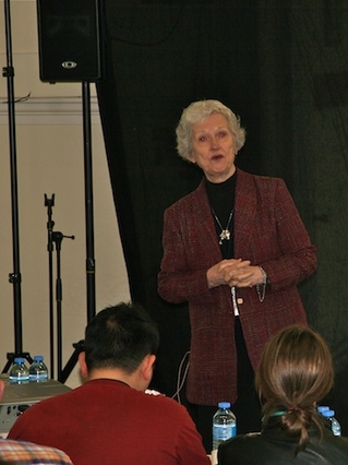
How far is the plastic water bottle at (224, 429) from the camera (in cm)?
714.1
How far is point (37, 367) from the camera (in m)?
7.805
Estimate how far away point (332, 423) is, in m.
5.887
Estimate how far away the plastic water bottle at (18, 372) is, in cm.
827.7
